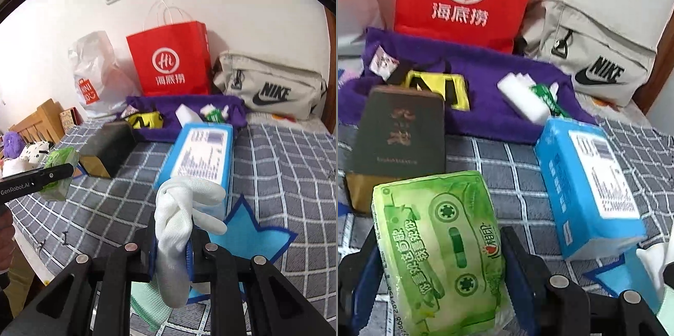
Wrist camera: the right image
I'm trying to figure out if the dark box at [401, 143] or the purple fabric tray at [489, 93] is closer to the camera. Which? It's the dark box.
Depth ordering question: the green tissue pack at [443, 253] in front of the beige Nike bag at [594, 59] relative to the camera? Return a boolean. True
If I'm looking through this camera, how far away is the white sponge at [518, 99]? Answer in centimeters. Its depth is about 33.5 cm.
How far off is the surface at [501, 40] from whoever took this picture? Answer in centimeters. About 44.1 cm.
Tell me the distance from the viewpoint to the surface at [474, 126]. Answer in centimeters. 30.3 cm from the camera.
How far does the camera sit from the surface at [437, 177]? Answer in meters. About 0.112 m from the camera.
